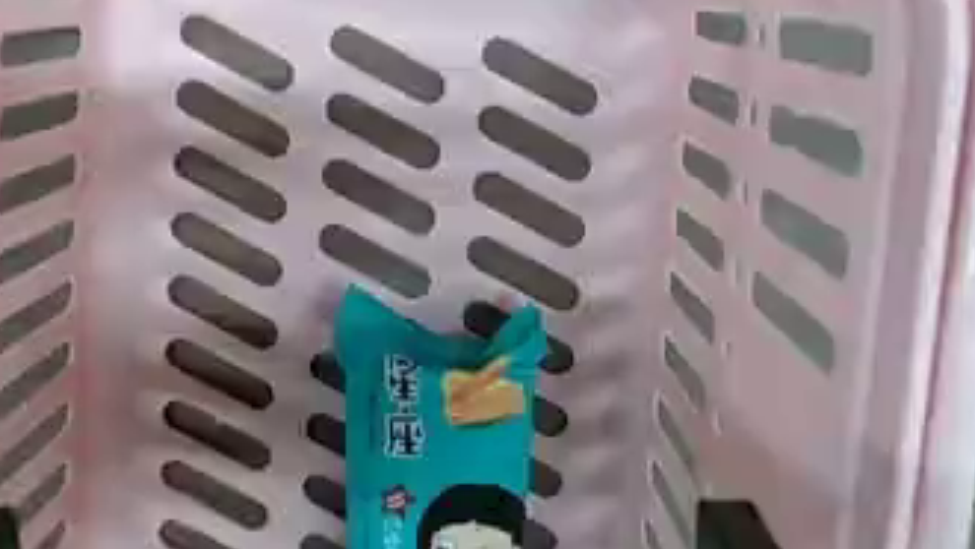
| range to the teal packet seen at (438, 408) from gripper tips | 0.130 m |
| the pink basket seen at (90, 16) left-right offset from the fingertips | Left by 0.081 m |
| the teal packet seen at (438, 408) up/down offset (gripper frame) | Down by 0.034 m |
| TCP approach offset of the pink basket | 0.150 m |
